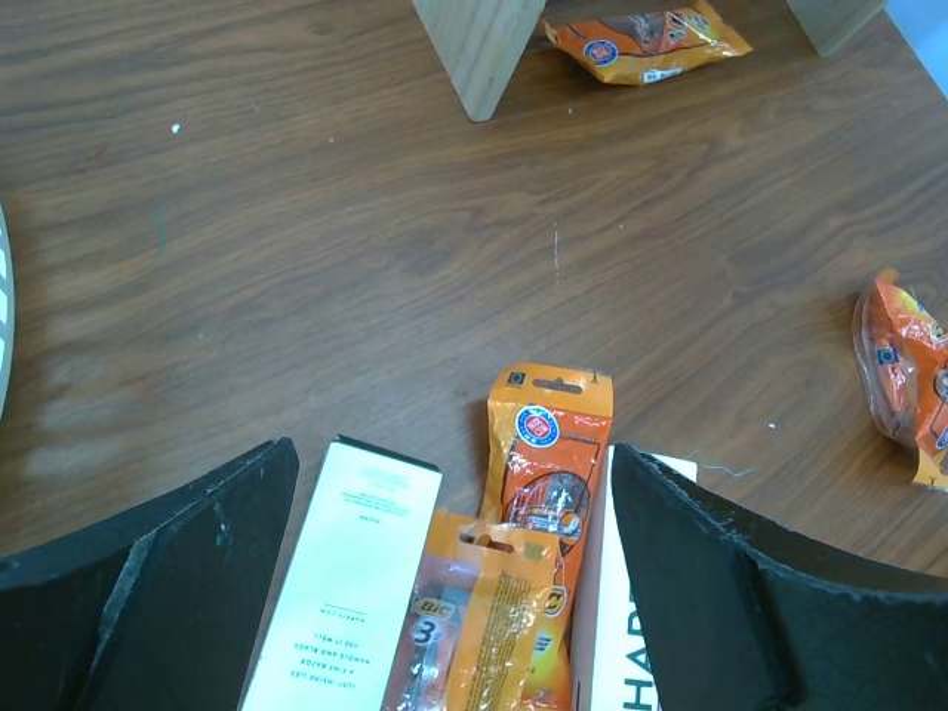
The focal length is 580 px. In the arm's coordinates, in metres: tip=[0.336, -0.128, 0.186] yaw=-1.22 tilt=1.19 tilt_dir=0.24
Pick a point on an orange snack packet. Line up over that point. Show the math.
Orange snack packet: at (899, 341)
Spot straight below the gripper: (383, 504)
Offset right in the picture ≈ 0.375 m
Offset up in the picture ≈ 0.130 m
Picture right, in the arm's axes = (cos(yaw), sin(yaw)) = (cos(-1.22), sin(-1.22)) = (0.344, -0.939)
Picture up, in the arm's axes = (-sin(yaw), cos(yaw)) = (0.939, 0.344)
Move = offset right × picture right + offset up × picture up = 0.375 × (0.344, -0.939) + 0.130 × (0.939, 0.344) = (0.251, -0.307) m
Goal = tip + move = (0.336, -0.128) + (0.251, -0.307) = (0.587, -0.435) m
Length of the move = √(0.251² + (-0.307)²) = 0.397 m
Already lined up (within 0.02 m)? 0.397 ≥ 0.02, so no
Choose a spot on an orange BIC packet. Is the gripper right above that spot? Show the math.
Orange BIC packet: at (640, 51)
Spot straight below the gripper: (383, 504)
Offset right in the picture ≈ 0.171 m
Offset up in the picture ≈ 0.336 m
Picture right, in the arm's axes = (cos(yaw), sin(yaw)) = (cos(-1.22), sin(-1.22)) = (0.344, -0.939)
Picture up, in the arm's axes = (-sin(yaw), cos(yaw)) = (0.939, 0.344)
Move = offset right × picture right + offset up × picture up = 0.171 × (0.344, -0.939) + 0.336 × (0.939, 0.344) = (0.374, -0.045) m
Goal = tip + move = (0.336, -0.128) + (0.374, -0.045) = (0.710, -0.173) m
Length of the move = √(0.374² + (-0.045)²) = 0.377 m
Lined up (within 0.02 m)? 0.377 ≥ 0.02, so no
